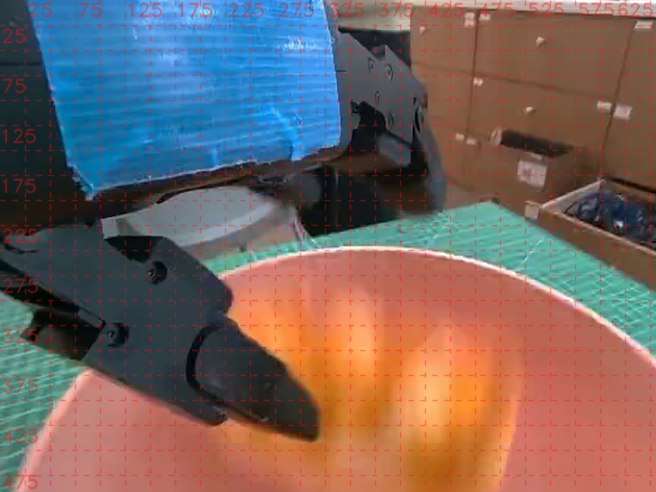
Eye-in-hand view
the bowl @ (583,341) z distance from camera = 19 cm
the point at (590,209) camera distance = 149 cm
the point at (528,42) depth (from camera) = 174 cm
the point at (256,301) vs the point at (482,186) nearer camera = The point at (256,301)
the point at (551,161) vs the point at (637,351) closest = The point at (637,351)
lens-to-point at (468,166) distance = 210 cm
